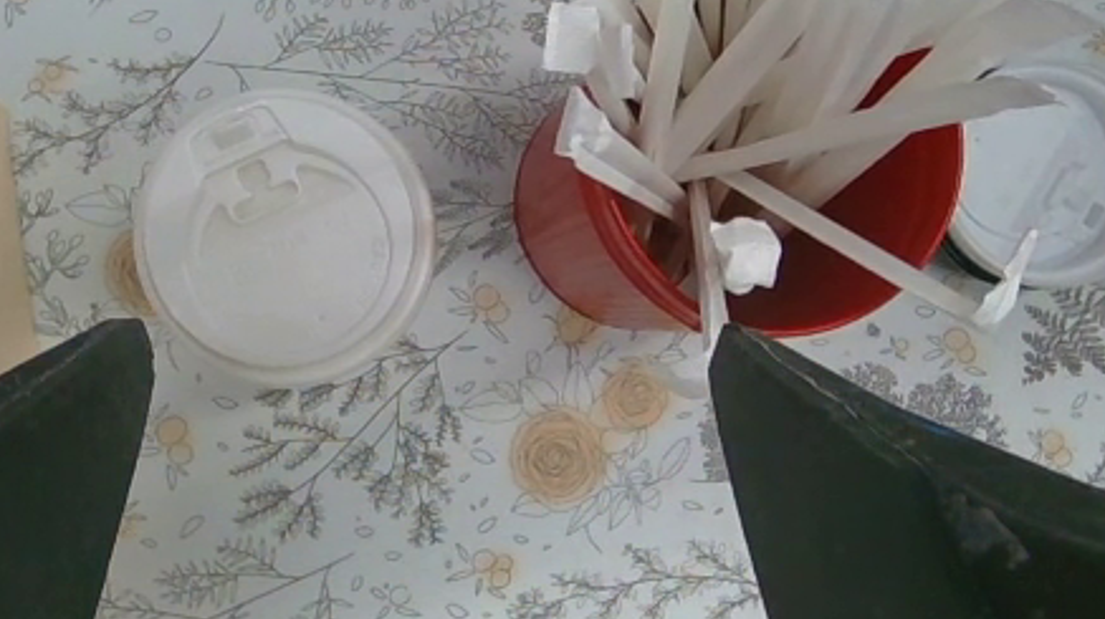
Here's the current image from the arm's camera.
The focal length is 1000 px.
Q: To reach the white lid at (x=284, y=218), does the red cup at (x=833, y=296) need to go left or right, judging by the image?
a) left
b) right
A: a)
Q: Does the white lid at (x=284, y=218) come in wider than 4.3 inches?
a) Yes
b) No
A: b)
